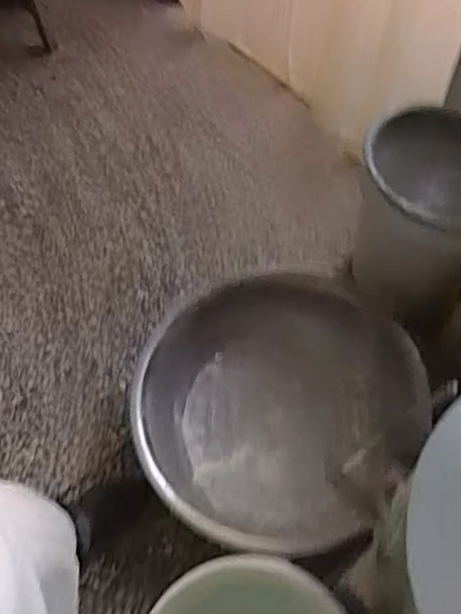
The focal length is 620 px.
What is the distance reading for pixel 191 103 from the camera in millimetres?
1981

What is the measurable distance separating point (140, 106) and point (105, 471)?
120.9cm

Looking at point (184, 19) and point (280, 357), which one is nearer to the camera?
point (280, 357)

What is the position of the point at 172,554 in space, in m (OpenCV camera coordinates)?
(-0.121, 0.512, 1.293)

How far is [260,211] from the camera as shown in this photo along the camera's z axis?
1.77 meters

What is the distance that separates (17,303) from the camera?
157.1 centimetres

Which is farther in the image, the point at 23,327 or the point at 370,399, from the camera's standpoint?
the point at 23,327

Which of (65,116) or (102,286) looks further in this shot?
(65,116)

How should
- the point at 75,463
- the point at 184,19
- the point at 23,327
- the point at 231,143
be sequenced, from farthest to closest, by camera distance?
the point at 184,19
the point at 231,143
the point at 23,327
the point at 75,463

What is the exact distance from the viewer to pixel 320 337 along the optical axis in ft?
4.74

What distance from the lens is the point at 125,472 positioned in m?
1.36

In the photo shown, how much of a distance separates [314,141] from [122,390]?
2.820ft

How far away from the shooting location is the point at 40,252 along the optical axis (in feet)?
5.37

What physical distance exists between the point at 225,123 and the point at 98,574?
1310 mm

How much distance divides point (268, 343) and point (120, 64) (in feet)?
3.77

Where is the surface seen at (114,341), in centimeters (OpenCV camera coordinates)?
(-28.4, 8.4, 151.3)

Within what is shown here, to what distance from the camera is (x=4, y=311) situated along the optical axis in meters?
1.56

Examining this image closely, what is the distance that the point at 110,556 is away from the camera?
1.28 metres

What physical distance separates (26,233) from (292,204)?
0.73m

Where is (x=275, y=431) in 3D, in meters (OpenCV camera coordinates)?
(0.100, 0.278, 1.397)

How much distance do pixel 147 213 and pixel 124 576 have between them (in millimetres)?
909

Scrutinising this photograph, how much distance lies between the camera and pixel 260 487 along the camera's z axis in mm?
1335

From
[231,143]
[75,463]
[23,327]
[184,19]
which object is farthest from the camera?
[184,19]
